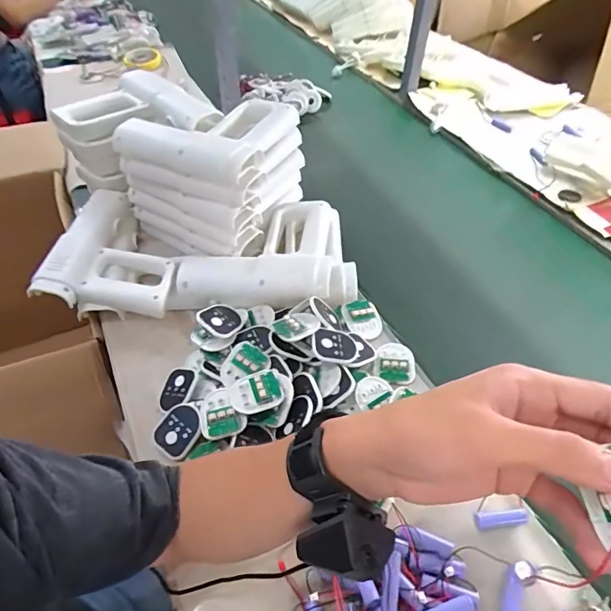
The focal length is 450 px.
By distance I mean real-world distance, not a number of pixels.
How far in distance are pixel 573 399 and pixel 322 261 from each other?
0.41 m

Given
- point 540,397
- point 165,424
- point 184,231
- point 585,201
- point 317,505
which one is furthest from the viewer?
point 585,201

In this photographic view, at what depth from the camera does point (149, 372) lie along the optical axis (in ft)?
1.89

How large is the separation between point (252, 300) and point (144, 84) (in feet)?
1.26

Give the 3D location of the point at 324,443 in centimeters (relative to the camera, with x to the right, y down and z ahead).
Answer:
(1.1, 8.2, 26.8)

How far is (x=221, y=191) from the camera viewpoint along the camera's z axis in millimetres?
586

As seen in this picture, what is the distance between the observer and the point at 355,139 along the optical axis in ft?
3.45

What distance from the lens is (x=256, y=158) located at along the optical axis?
57.9cm

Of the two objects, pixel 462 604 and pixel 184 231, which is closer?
pixel 462 604

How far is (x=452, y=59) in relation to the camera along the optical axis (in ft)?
3.85

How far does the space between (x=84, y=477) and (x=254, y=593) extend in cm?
19.7

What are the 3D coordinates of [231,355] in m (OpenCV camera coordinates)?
(-0.087, 0.059, 0.536)

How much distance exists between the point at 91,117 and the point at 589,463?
2.442ft

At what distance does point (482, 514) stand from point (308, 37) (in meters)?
1.33

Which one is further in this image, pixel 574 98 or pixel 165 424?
pixel 574 98

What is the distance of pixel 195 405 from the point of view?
1.673 ft

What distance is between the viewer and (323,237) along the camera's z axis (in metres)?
0.65

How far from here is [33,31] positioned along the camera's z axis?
1362 mm

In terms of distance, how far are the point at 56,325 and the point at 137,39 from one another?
80.7 cm

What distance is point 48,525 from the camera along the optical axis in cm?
29.0

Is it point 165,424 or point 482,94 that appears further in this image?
point 482,94

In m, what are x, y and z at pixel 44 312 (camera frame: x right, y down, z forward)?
(-0.601, 0.016, 1.037)

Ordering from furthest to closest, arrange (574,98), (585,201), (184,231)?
(574,98) → (585,201) → (184,231)
